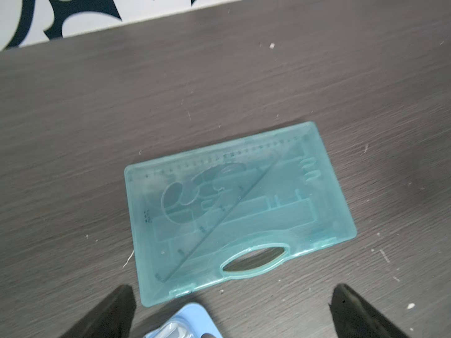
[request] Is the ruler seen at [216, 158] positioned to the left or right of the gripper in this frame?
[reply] Left
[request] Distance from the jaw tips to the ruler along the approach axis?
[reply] 205 millimetres
